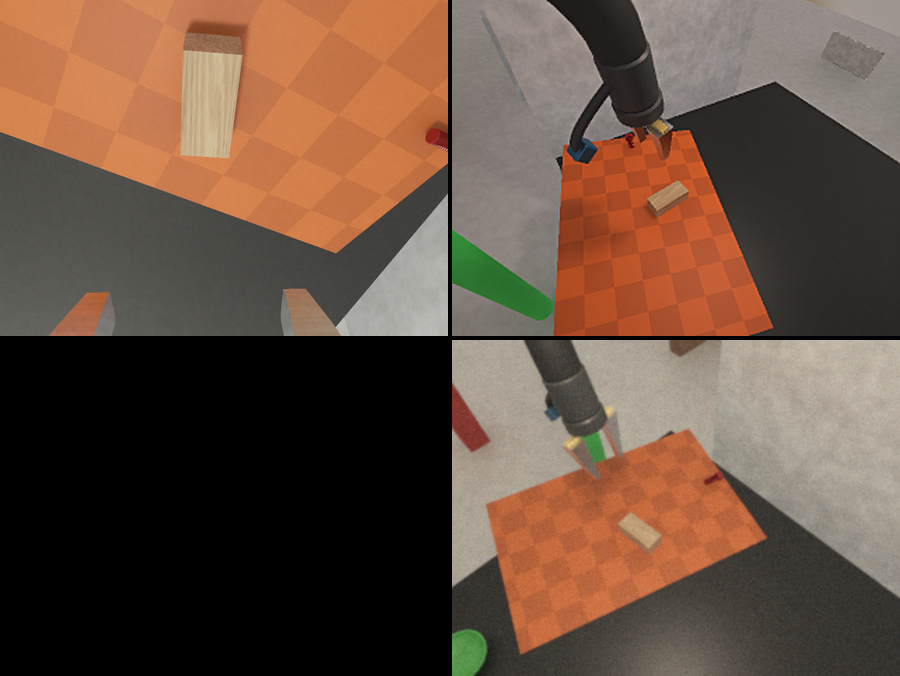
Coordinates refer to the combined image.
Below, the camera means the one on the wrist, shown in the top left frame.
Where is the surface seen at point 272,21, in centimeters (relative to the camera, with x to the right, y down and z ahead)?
(3.9, -11.6, 28.7)

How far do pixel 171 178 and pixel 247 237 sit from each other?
13.8 cm

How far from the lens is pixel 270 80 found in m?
0.320

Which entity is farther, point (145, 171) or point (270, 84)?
point (145, 171)

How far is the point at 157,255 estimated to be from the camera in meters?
0.487

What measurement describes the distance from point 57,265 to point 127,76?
12.56 inches

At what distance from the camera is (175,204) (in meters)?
0.423

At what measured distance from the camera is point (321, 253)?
491 mm

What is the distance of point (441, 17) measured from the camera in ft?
0.942

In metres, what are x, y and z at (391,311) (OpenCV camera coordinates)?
(0.383, 0.327, 0.822)

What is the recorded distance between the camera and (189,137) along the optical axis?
1.036 feet

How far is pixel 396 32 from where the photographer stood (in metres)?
0.294

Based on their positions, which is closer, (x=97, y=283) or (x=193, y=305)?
(x=97, y=283)

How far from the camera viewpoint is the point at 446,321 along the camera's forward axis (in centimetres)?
66.5

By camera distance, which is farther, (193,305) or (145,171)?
(193,305)

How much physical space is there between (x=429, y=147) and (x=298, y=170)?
13.6 centimetres

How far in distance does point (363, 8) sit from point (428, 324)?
67.5 cm

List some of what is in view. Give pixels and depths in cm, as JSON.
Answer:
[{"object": "block", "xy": [209, 93], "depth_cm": 28.8}]
